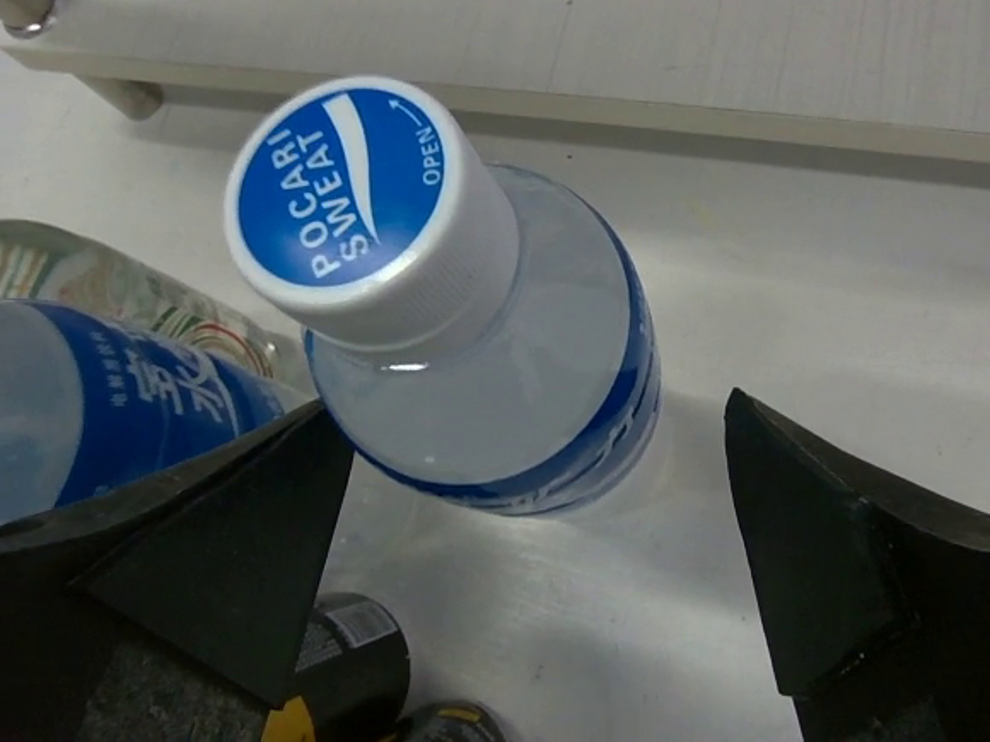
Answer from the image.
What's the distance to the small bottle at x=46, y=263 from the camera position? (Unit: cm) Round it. 19
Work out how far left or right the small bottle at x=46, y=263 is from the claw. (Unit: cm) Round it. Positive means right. -14
